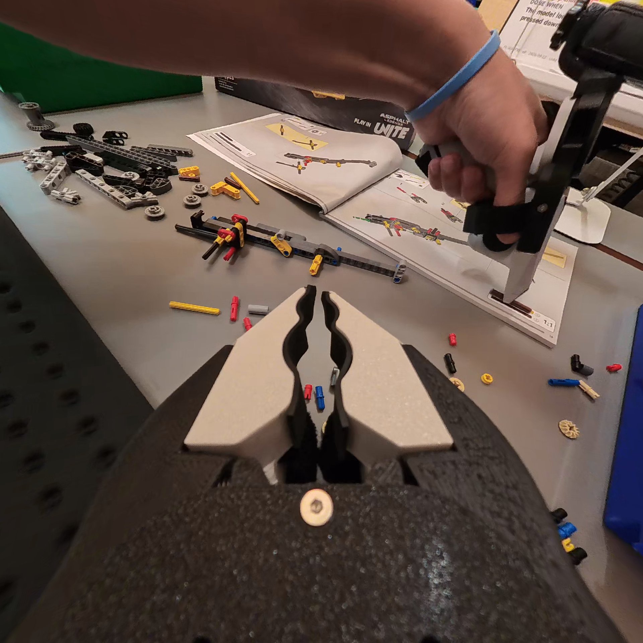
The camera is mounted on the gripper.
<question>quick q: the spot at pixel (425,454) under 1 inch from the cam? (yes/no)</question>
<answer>no</answer>
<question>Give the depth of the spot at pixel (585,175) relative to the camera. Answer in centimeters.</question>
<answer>It's 213 centimeters away.</answer>
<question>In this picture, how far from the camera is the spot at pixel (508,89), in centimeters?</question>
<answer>Roughly 18 centimeters from the viewpoint.</answer>
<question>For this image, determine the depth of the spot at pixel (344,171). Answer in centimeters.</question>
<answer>The depth is 36 centimeters.</answer>
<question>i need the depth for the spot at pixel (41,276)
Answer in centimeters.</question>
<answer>Around 20 centimeters.</answer>
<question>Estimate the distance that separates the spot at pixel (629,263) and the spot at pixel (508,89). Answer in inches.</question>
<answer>13 inches or so.</answer>
